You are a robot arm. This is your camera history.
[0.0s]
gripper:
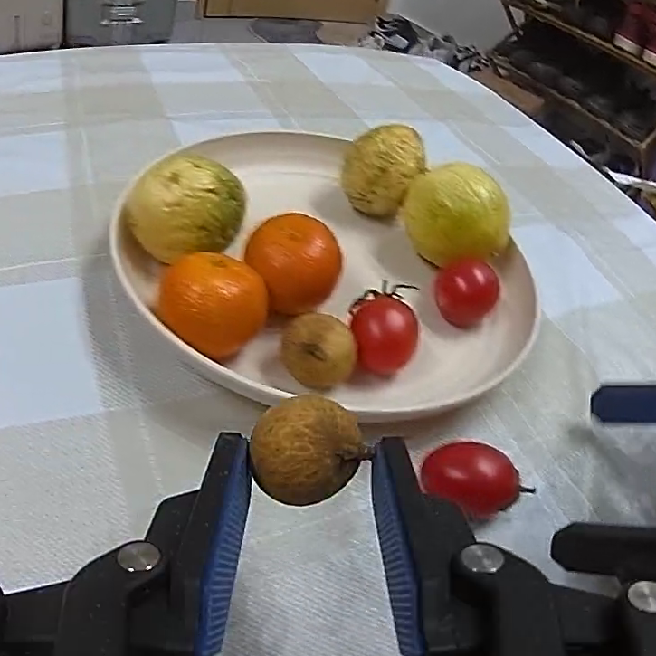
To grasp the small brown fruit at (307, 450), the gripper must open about 0.025 meters.
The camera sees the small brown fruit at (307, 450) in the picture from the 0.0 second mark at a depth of 0.110 meters.
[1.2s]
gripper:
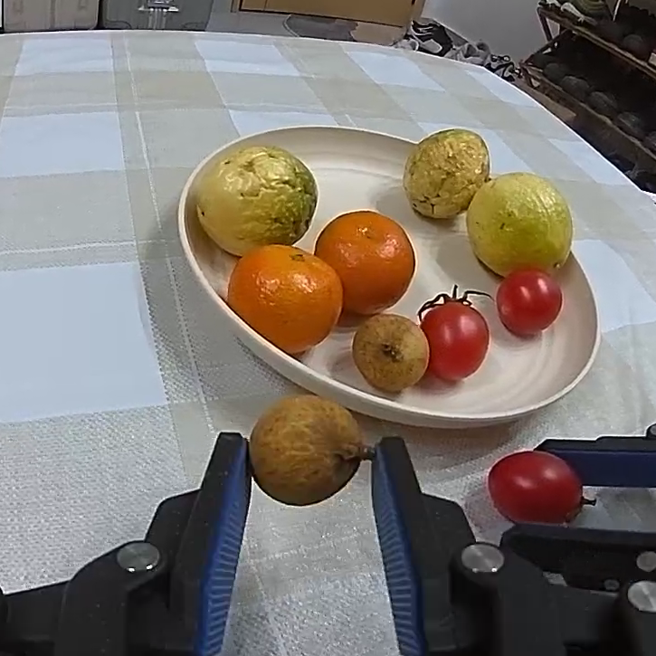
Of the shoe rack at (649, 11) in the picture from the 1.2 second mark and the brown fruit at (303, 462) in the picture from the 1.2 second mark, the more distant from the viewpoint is the shoe rack.
